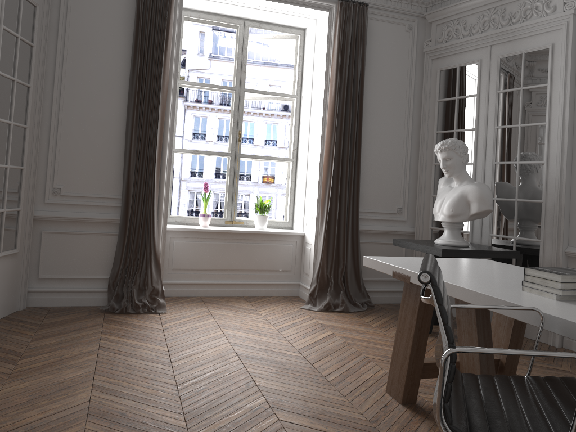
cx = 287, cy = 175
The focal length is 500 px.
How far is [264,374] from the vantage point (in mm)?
3010

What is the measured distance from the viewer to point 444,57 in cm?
520

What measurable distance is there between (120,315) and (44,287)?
2.47 ft

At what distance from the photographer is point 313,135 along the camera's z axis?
5316 millimetres

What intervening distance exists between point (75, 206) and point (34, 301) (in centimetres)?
86

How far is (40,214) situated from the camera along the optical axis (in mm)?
4248

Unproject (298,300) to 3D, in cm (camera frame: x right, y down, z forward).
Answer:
(11, 130, 515)

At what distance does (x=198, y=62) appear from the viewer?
8.27 m

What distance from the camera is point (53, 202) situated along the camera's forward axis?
4.31 metres

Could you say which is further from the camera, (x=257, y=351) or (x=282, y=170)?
(x=282, y=170)

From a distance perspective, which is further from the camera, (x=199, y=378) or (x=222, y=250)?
(x=222, y=250)

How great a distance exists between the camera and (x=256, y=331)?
394 centimetres

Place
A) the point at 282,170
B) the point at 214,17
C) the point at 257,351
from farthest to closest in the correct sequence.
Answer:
the point at 282,170 → the point at 214,17 → the point at 257,351

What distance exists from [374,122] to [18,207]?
3.45 m

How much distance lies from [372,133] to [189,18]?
2.38m

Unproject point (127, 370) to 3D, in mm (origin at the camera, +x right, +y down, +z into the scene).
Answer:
(-947, 1152, 2932)

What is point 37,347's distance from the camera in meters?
3.23

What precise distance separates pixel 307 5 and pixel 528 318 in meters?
4.04

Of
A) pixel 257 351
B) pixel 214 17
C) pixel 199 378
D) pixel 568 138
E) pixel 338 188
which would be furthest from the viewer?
pixel 214 17

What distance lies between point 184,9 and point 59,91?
5.59 feet

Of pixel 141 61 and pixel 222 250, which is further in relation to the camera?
pixel 222 250

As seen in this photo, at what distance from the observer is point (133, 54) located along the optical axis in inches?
176

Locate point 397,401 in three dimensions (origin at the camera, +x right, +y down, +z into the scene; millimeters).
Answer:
(604, 1243, 2731)
